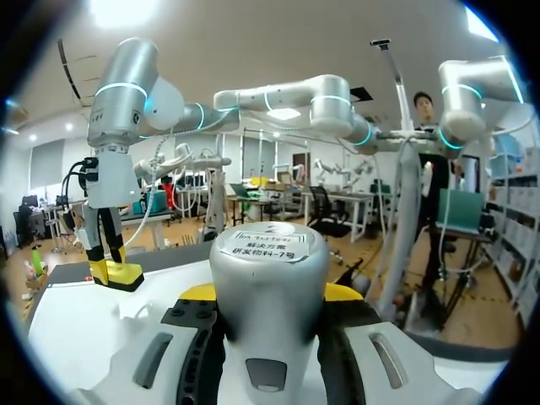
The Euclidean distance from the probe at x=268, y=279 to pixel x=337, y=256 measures 2.3 metres.
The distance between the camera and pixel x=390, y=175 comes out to 3.7 metres.
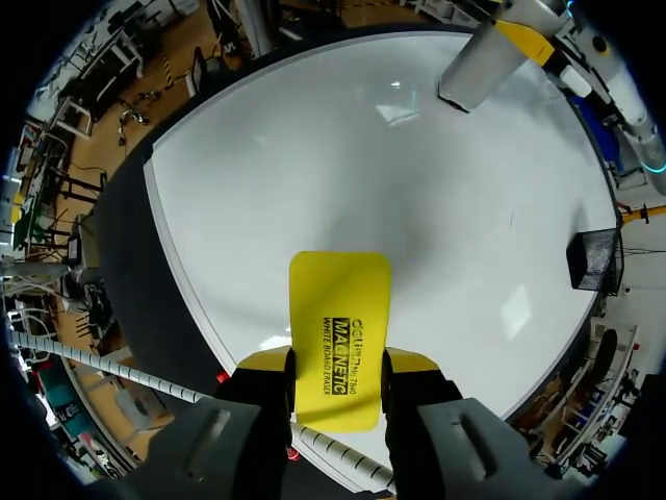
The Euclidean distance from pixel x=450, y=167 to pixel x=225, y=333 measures 0.3 metres.
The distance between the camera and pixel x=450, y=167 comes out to 0.2 metres.
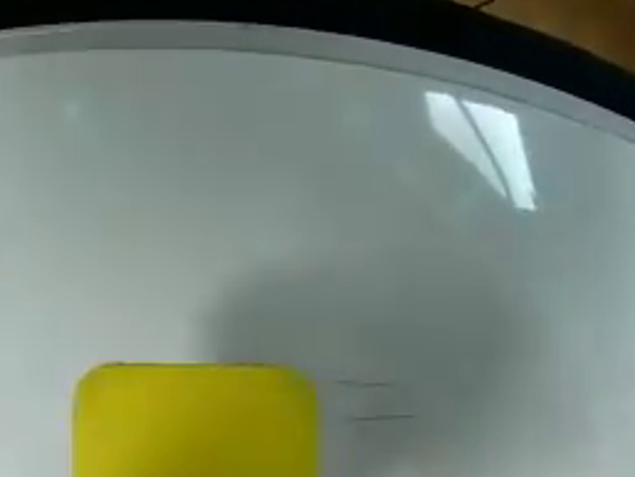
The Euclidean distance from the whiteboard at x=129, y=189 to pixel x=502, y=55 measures 0.2 metres.
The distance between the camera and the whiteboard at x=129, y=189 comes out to 0.2 metres.
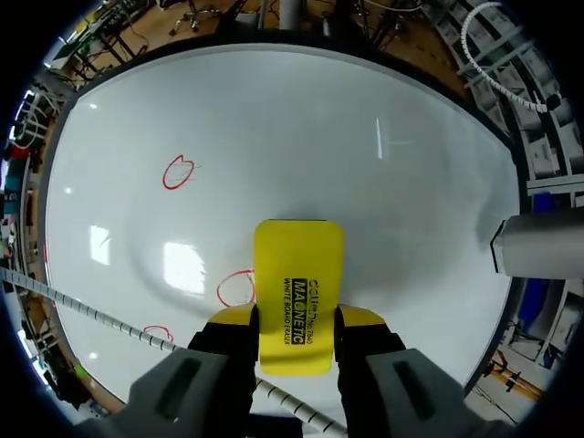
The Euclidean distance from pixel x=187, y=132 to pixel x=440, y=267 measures 0.3 metres.
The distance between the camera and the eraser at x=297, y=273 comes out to 0.1 metres.
